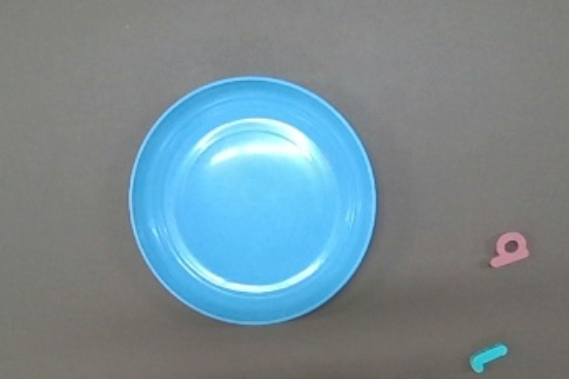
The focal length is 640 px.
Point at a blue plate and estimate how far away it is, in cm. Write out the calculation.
Position in the image: (253, 200)
Opposite edges: (129, 201), (376, 201)
Apparent span = 376 - 129 = 247 px
Physical span ≈ 19.9 cm
Distance from the camera = focal length × physical span / apparent span = 640 × 19.9 / 247 = 51.6 cm
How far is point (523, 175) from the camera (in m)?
0.524
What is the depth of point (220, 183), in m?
0.528
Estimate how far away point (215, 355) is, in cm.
55.6
